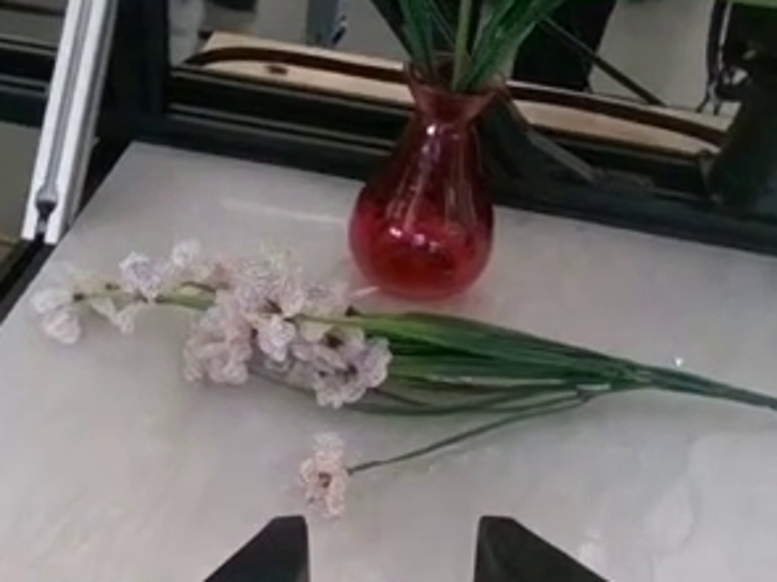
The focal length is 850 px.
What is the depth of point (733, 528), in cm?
32.5
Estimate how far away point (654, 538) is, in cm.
31.7
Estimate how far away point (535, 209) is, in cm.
47.4
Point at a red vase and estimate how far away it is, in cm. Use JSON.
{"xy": [422, 211], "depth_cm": 37.6}
